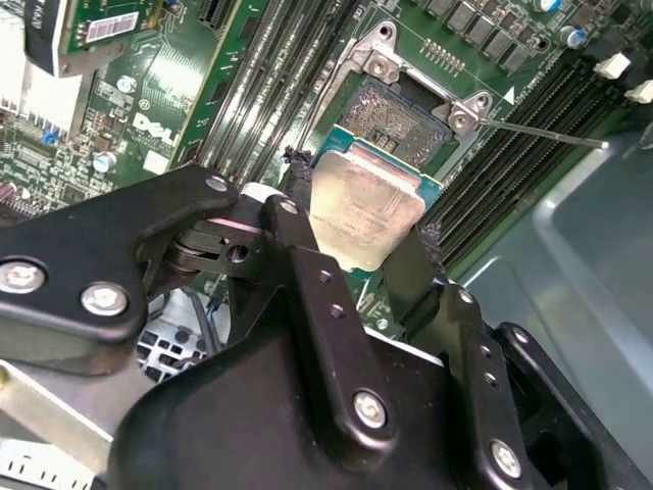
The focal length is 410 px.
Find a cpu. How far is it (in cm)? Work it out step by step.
Location: (362, 209)
Opposite edges: (311, 177), (406, 234)
Span in pixels = sqrt((406 - 311)**2 + (234 - 177)**2) = 111 px
True span ~ 4.1 cm
Depth = focal length * true span / span in pixels = 410 * 4.1 / 111 = 15.1 cm
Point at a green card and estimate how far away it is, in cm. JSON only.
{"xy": [90, 33], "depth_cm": 12.5}
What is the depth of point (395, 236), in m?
0.15
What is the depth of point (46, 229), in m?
0.07
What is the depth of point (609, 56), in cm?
16.3
